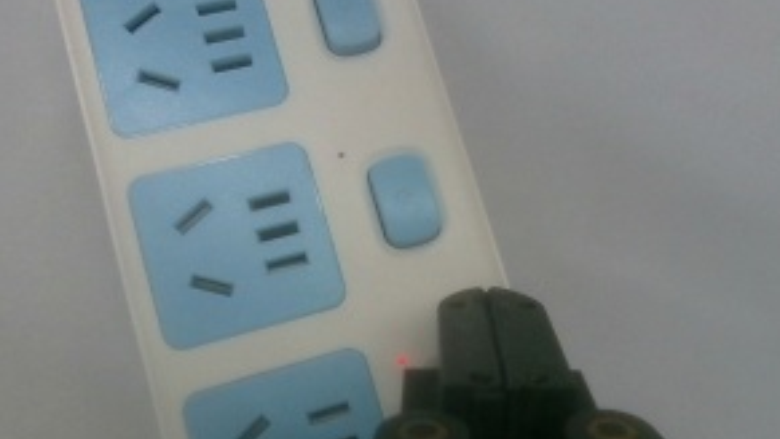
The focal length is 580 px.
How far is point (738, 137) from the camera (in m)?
0.158
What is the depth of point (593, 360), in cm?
14.4
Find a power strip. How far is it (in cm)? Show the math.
Pixel: (301, 234)
Opposite edges: (118, 263), (469, 176)
Size in pixels = sqrt((469 - 118)^2 + (263 - 176)^2) = 362 px
Real size ≈ 6.8 cm
Distance = focal length * real size / size in pixels = 580 * 6.8 / 362 = 10.9 cm
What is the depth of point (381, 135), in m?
0.114
